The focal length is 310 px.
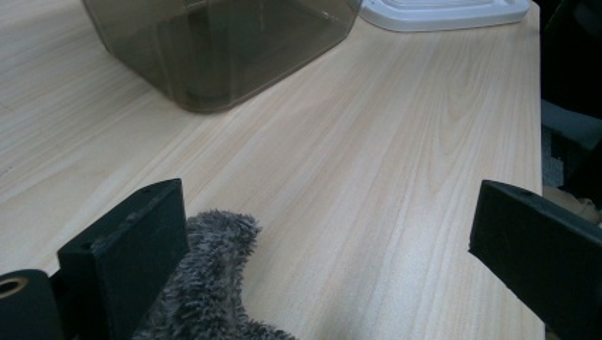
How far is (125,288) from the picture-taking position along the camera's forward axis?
0.197 feet

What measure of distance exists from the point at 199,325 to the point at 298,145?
130 mm

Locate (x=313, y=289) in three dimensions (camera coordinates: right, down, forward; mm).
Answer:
(6, 57, 147)

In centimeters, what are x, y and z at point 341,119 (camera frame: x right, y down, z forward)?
(2.9, -3.7, 22.5)

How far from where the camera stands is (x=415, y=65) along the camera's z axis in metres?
0.28

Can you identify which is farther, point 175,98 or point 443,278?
point 175,98

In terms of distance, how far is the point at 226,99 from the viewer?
0.21 meters

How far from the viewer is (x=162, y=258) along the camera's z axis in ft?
0.25

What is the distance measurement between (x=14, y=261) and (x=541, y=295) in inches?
7.59

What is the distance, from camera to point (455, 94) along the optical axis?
0.27 metres

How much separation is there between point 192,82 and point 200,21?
41 millimetres

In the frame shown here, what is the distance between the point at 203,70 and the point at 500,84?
0.873 feet

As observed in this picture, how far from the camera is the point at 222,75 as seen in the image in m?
0.19

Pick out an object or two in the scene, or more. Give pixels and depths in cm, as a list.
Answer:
- grey furry cloth (206, 282): 10.1 cm

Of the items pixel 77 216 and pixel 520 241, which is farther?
pixel 77 216

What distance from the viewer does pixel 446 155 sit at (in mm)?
218

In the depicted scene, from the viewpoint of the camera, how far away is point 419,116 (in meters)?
0.24

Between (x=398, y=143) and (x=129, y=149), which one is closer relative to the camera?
(x=129, y=149)
